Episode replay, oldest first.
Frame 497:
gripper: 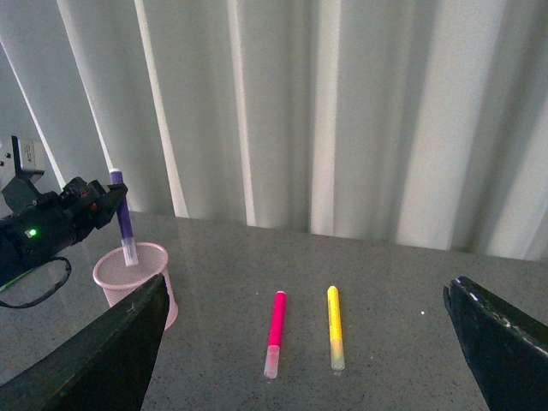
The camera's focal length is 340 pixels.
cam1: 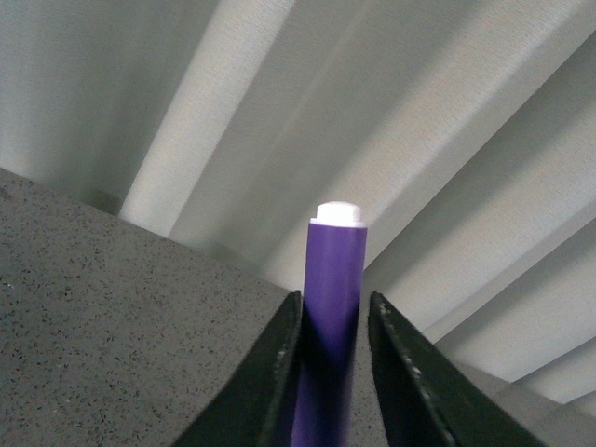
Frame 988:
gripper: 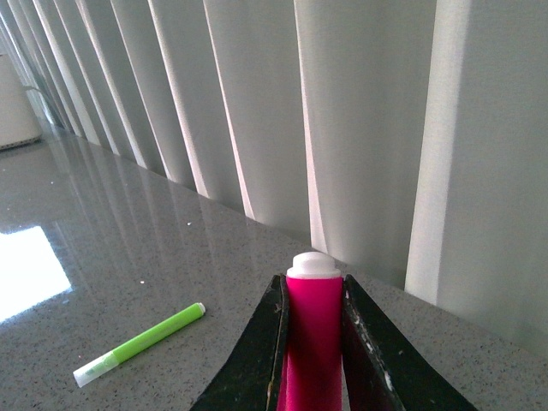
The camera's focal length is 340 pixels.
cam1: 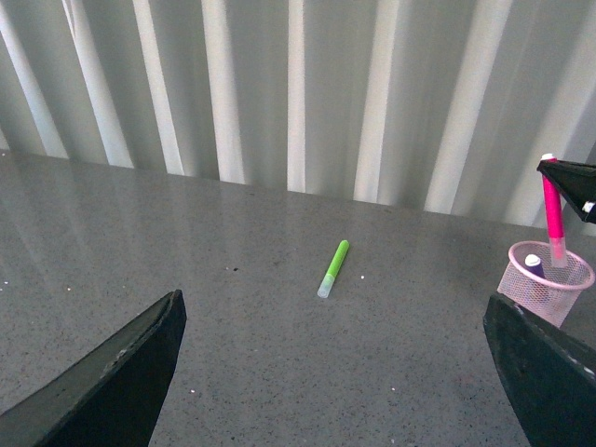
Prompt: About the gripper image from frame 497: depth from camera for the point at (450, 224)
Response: Approx. 59.7 centimeters

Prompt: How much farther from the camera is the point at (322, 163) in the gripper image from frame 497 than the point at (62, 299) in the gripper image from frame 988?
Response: 14.9 centimeters

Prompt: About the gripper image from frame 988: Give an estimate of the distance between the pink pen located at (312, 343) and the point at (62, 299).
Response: Approx. 47.1 centimeters

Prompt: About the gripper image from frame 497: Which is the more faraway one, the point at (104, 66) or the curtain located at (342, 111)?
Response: The point at (104, 66)

